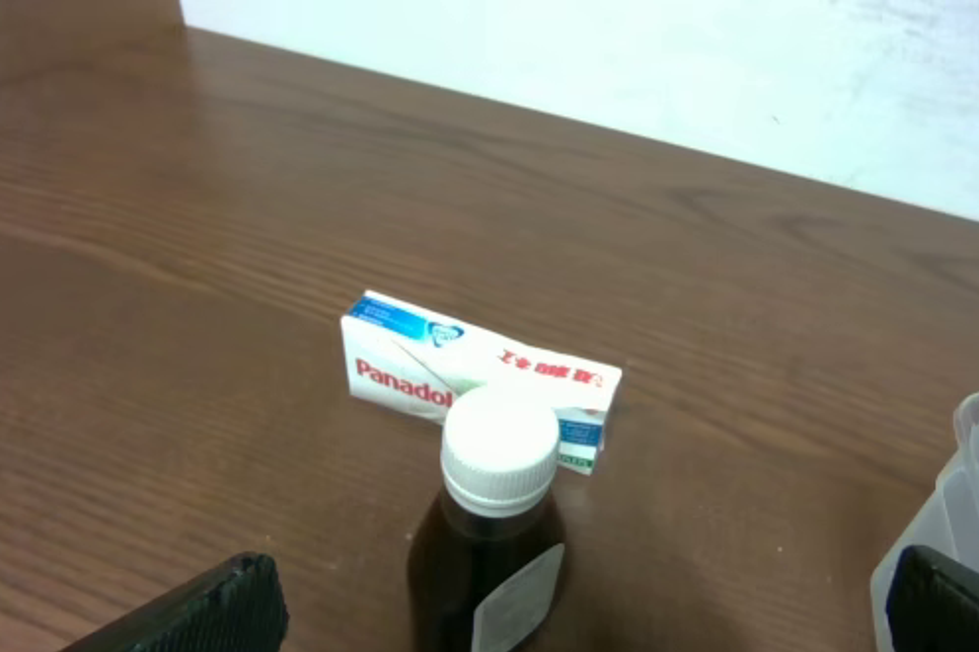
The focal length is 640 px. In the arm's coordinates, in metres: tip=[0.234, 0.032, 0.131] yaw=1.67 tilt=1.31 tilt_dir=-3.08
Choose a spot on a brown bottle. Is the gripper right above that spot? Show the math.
Brown bottle: pixel (490, 544)
Going straight down, the gripper lands: below the picture
Gap right in the picture ≈ -0.010 m
Gap up in the picture ≈ 0.046 m
Picture right, in the arm's axes = (cos(yaw), sin(yaw)) = (cos(1.67), sin(1.67)) = (-0.099, 0.995)
Picture up, in the arm's axes = (-sin(yaw), cos(yaw)) = (-0.995, -0.099)
Move = gap right × picture right + gap up × picture up = -0.010 × (-0.099, 0.995) + 0.046 × (-0.995, -0.099) = (-0.045, -0.015) m
New position = tip + move = (0.234, 0.032) + (-0.045, -0.015) = (0.189, 0.017) m
Distance to move = √((-0.045)² + (-0.015)²) = 0.047 m
Lined up (within 0.02 m)? 0.047 ≥ 0.02, so no
